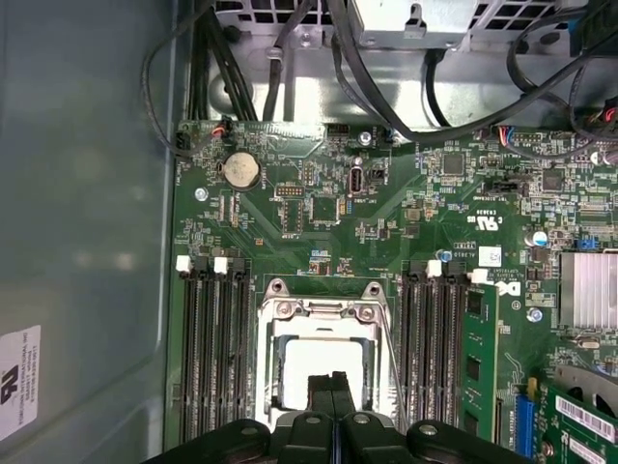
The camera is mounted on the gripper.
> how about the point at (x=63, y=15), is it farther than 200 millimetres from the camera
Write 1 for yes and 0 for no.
0
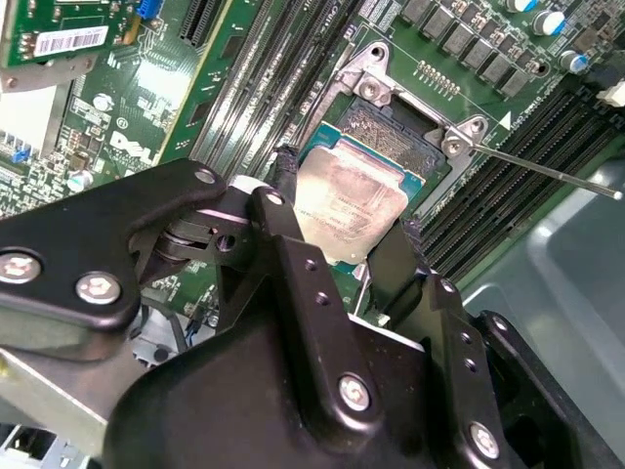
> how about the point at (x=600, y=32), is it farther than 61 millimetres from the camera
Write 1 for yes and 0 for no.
1
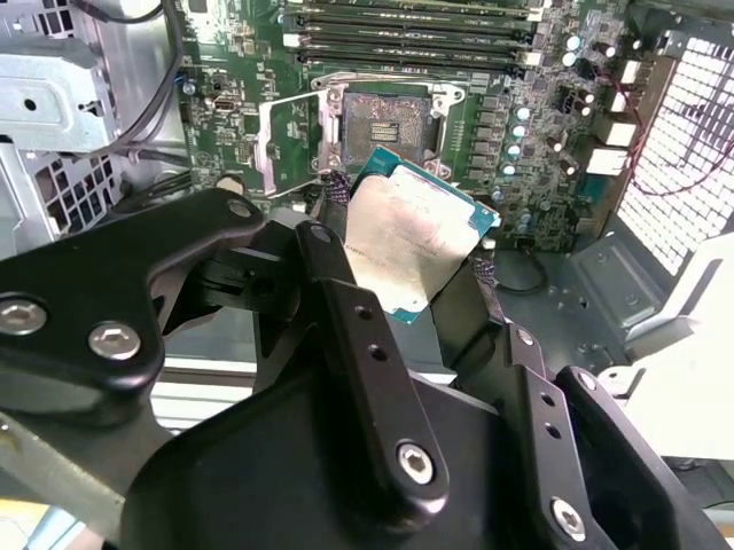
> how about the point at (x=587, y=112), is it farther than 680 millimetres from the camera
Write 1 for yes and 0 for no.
0
